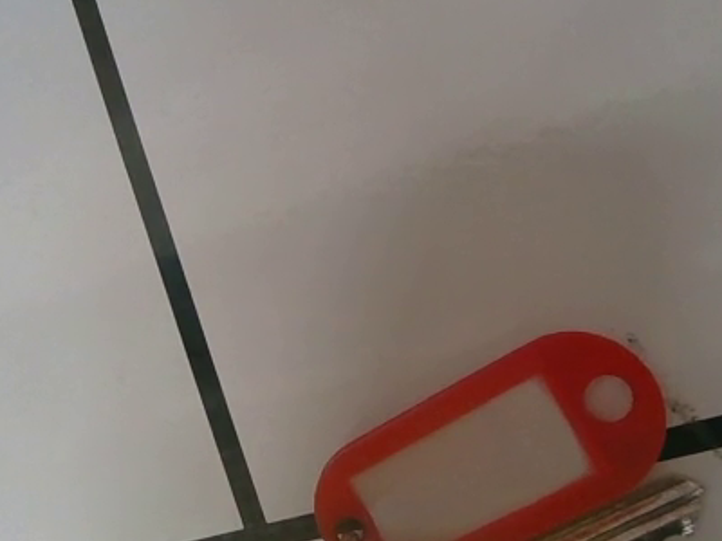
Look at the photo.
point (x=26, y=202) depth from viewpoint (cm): 11.5
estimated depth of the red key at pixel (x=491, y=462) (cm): 9.7
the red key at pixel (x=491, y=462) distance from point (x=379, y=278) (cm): 3.0
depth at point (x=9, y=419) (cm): 11.7
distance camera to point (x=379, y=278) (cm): 10.1
